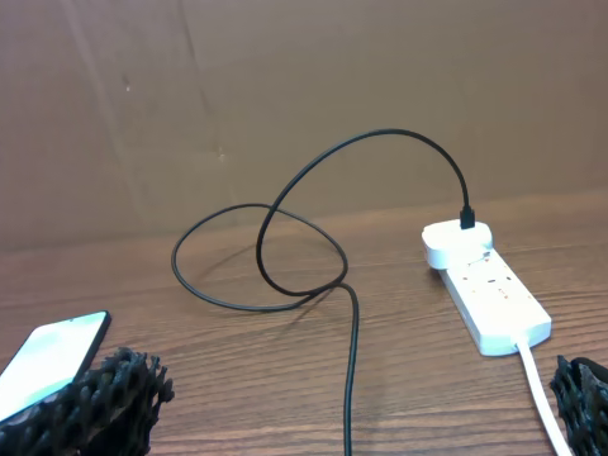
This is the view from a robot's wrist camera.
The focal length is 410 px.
How far forward must the end effector still travel before its fingertips draw level with the phone in inches? Reply in plain English.

Approximately 9.0 inches.

What's the left-right separation from the fingertips to the phone in inches? Reply in plain English.

11.7 inches to the left, roughly.

